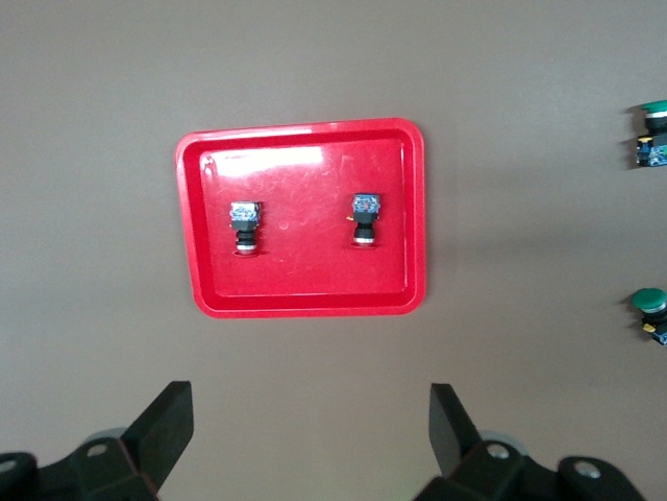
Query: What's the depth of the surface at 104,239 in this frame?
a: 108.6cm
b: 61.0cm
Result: b: 61.0cm
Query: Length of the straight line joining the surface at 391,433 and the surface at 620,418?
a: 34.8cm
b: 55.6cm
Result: a: 34.8cm
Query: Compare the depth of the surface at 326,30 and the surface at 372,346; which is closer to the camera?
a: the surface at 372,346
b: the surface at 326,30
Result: b: the surface at 326,30
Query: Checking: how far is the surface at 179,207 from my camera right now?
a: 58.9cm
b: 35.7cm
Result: a: 58.9cm
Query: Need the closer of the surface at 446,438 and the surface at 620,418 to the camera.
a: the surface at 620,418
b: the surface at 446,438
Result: b: the surface at 446,438
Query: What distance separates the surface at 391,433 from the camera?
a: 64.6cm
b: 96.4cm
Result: a: 64.6cm
